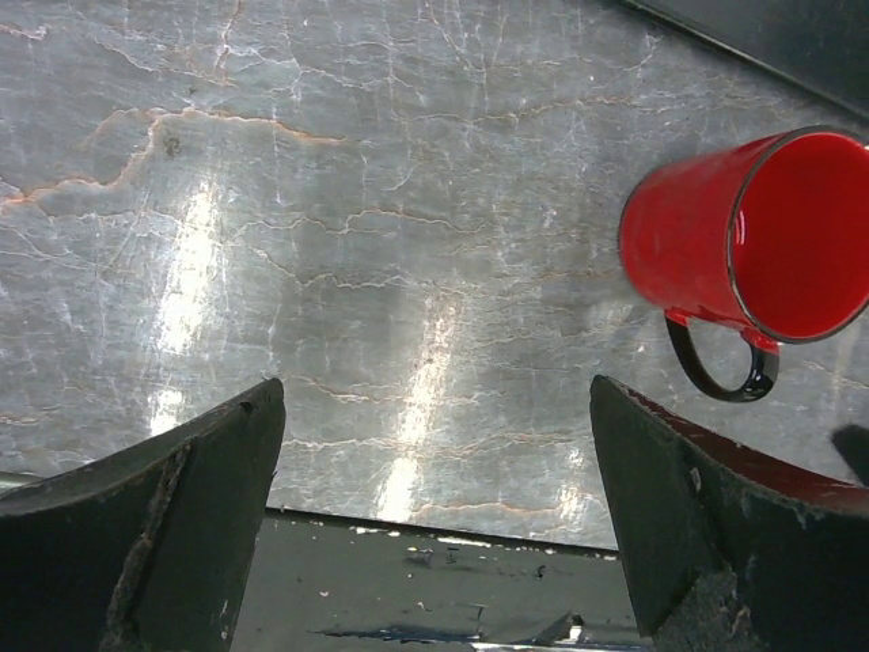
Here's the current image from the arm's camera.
What forward distance along the approach axis separates the fingertips from the red mug at [792, 251] in mm?
=> approximately 120mm
Is the target, the red mug at [792, 251], left or right of where the fingers are?
=> right
